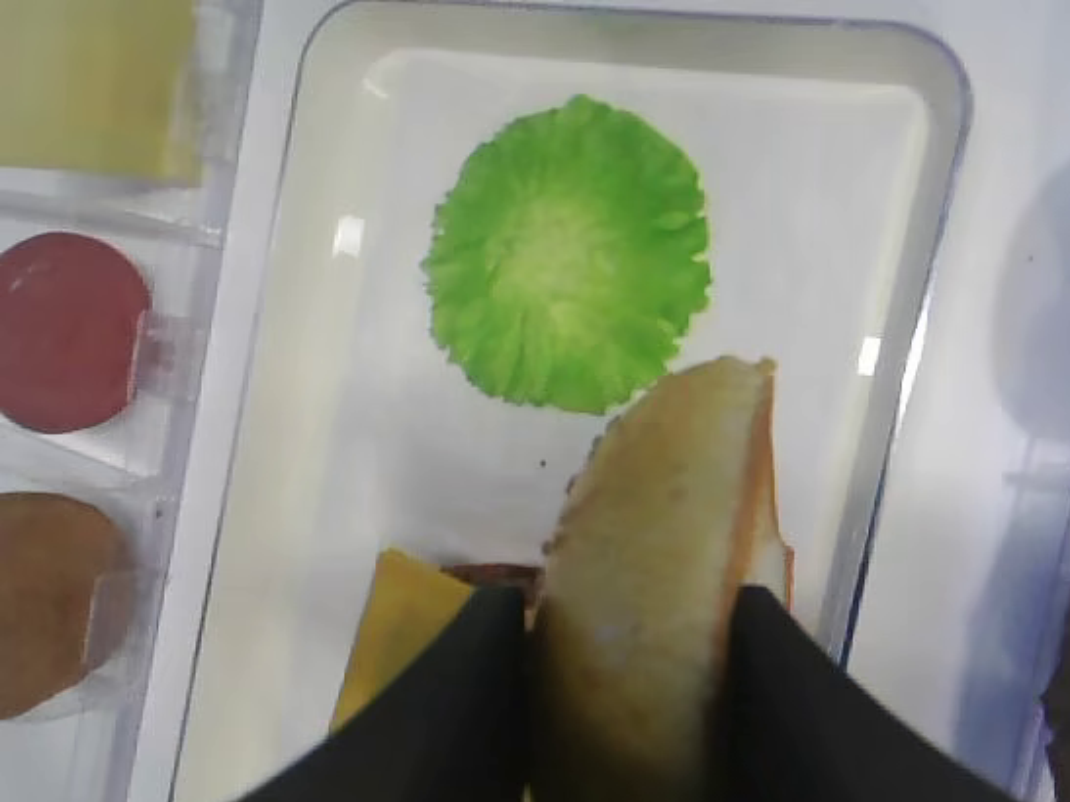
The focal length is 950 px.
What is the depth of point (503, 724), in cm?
10.1
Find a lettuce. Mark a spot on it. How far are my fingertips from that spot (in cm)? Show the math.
Where the fingertips would meet: pixel (627, 635), depth ~ 12.2 cm
Lettuce: pixel (568, 268), depth ~ 35.3 cm
Ahead = object depth - fingertip depth = 35.3 - 12.2 = 23.1 cm
Right of the fingertips ~ -2.3 cm
Down from the fingertips ~ -8.9 cm
Straight-line distance = sqrt(ahead**2 + right**2 + down**2) = sqrt(23.1**2 + (-2.3)**2 + (-8.9)**2) = 24.9 cm
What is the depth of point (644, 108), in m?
0.345
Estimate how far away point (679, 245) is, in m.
0.336
